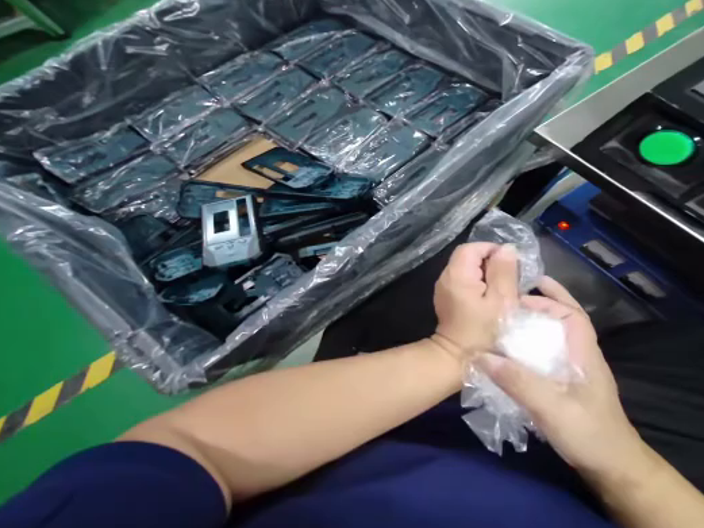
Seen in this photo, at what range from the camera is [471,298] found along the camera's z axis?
31.2cm

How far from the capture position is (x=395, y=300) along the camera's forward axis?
485 millimetres

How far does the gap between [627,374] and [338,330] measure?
284 millimetres

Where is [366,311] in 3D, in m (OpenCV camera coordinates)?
(0.018, 0.065, 0.489)

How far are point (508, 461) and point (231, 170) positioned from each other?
57.9 centimetres

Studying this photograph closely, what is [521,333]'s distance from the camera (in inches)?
11.53

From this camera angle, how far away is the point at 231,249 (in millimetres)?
516

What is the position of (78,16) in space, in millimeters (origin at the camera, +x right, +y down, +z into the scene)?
(-1023, -1214, 1446)

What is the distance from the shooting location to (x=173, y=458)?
0.269 meters

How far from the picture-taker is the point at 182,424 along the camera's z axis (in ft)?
0.930

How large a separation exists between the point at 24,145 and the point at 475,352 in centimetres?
65.6

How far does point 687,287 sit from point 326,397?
2.355 ft

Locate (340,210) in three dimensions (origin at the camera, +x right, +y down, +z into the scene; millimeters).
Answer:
(-14, -95, 554)

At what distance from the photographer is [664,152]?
0.297 meters

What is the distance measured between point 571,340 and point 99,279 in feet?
1.405

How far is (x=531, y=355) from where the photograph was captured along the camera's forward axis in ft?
0.924

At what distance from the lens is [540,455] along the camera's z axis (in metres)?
0.292
